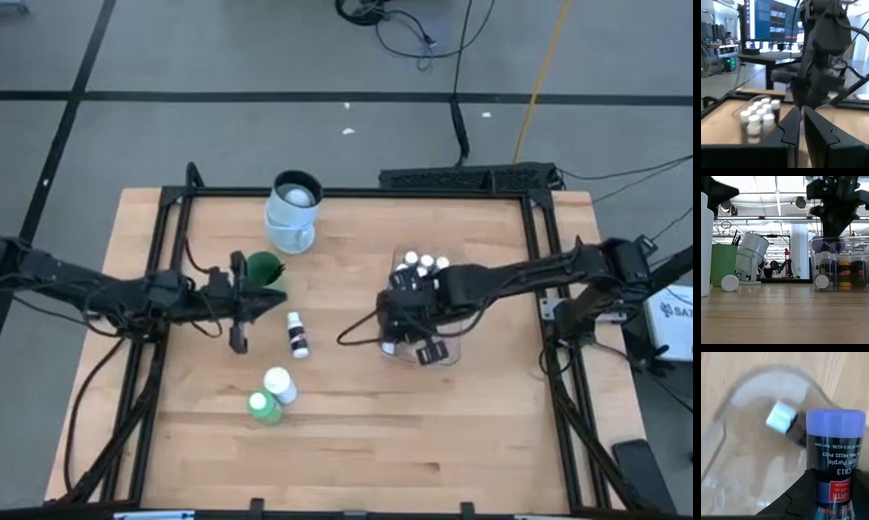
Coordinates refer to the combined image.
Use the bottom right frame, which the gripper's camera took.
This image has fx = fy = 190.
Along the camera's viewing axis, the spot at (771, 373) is 0.199 m out.
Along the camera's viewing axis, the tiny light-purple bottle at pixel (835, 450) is 0.086 m out.
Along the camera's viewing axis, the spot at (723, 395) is 0.199 m out.
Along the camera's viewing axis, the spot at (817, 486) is 0.092 m out.
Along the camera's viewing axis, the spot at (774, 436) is 0.208 m out.
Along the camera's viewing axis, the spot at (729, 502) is 0.214 m out.
